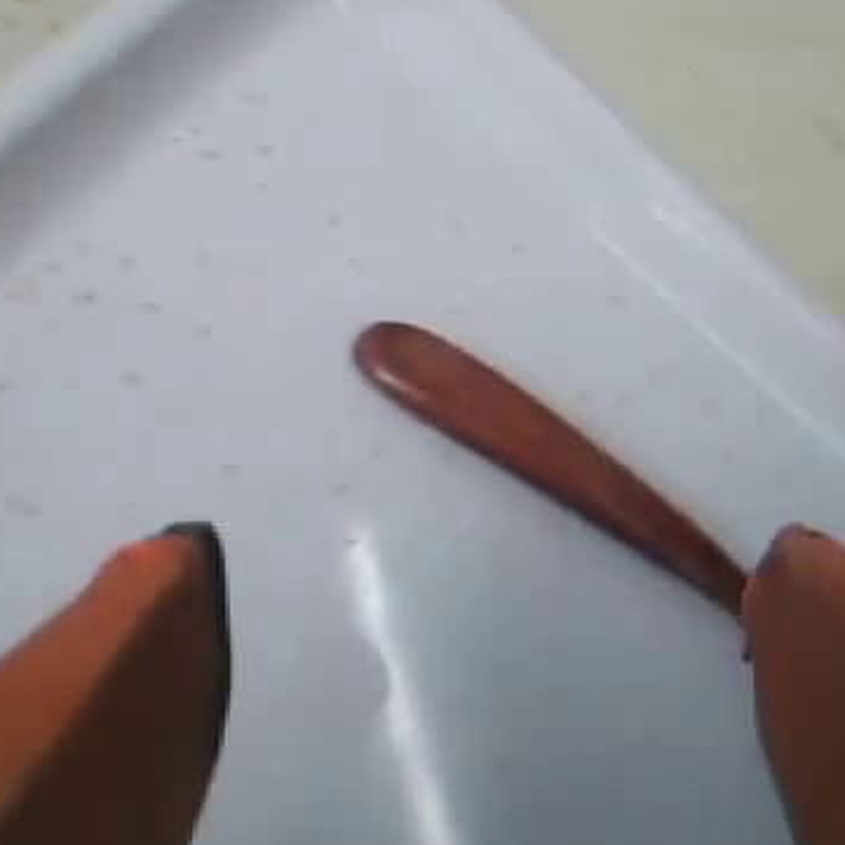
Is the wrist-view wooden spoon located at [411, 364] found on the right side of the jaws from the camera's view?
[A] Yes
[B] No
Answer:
[B]
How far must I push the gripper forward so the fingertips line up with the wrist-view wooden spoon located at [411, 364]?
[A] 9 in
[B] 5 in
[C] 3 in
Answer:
[C]
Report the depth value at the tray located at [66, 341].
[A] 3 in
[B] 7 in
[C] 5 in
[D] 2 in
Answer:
[B]
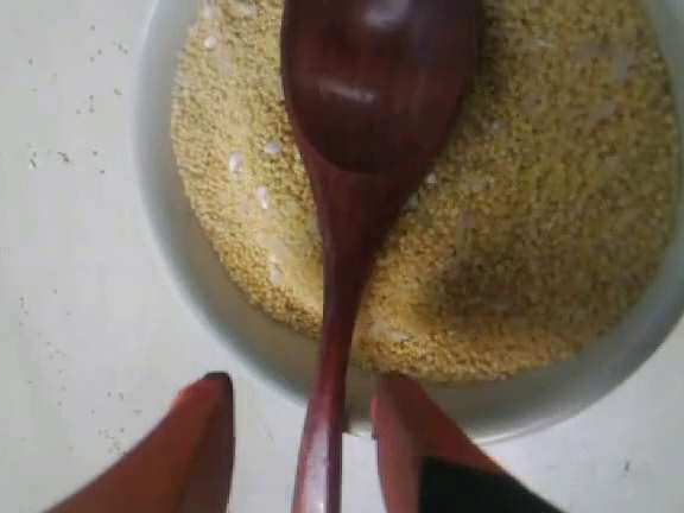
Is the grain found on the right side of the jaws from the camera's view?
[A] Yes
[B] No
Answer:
[A]
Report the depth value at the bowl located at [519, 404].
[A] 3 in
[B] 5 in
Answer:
[B]
